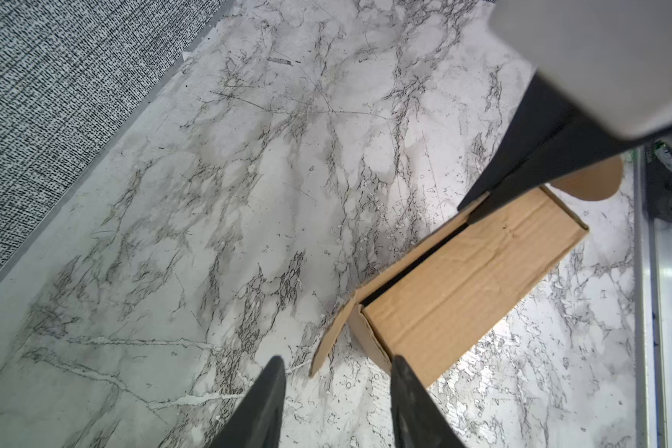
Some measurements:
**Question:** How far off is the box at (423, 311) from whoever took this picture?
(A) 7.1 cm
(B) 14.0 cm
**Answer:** B

